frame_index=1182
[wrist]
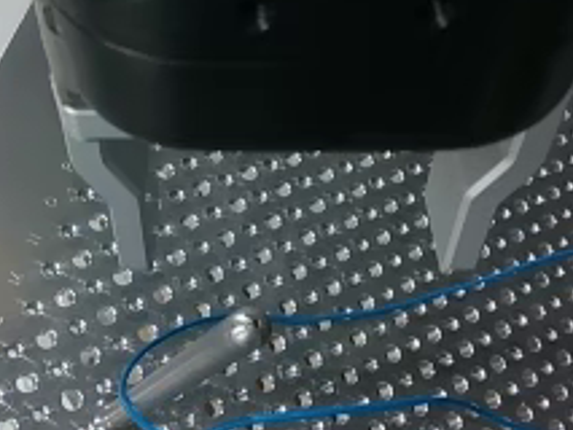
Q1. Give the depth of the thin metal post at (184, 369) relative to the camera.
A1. 242 millimetres

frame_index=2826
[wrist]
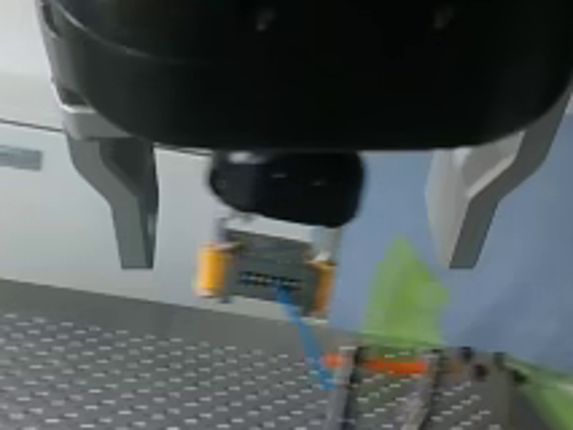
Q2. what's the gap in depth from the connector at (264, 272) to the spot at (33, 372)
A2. 126 millimetres

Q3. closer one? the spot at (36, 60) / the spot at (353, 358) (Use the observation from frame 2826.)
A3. The spot at (353, 358)

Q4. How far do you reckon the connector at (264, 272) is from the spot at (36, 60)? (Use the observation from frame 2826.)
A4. 994 millimetres

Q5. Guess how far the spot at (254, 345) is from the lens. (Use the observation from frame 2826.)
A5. 610 millimetres

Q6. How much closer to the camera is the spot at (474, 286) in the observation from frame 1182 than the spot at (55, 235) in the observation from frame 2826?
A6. 635 millimetres

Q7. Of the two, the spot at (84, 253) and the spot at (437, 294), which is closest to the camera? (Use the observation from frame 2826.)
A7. The spot at (437, 294)

